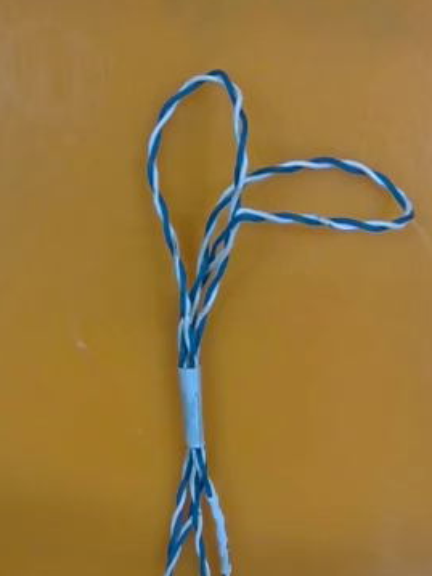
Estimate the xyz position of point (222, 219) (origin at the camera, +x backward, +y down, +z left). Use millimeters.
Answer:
(-145, -15, -1)

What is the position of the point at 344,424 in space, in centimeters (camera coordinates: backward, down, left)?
(-15.3, 3.3, -3.1)

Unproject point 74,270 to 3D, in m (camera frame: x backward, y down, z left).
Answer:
(-0.145, -0.004, 0.032)

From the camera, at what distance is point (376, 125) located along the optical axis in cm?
14.4

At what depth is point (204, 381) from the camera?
0.493 ft

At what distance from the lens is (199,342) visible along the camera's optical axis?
148 mm

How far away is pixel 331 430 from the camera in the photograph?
15.3cm

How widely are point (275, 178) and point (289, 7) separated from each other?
0.114 feet

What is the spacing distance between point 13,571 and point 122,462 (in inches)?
1.70

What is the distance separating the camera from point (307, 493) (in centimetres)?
15.5

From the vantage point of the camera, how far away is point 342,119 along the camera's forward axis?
14.4cm

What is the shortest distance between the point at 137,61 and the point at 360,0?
0.157ft

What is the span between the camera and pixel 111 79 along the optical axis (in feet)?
0.461

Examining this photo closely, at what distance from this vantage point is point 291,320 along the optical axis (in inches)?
5.87

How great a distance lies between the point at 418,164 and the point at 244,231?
4.0 centimetres

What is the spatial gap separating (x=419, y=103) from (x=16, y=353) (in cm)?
10.6

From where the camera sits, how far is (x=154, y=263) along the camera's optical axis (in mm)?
146

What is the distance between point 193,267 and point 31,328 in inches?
1.60
